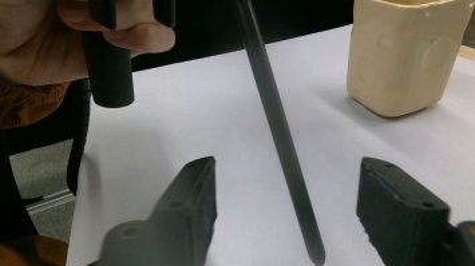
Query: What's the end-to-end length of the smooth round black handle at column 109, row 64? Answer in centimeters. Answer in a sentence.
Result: I'd put the smooth round black handle at column 109, row 64 at 3.9 centimeters.
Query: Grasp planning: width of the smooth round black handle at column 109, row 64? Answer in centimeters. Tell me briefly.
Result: 2.3 centimeters
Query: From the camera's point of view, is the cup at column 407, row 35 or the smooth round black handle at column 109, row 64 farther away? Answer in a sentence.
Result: The cup is the more distant one.
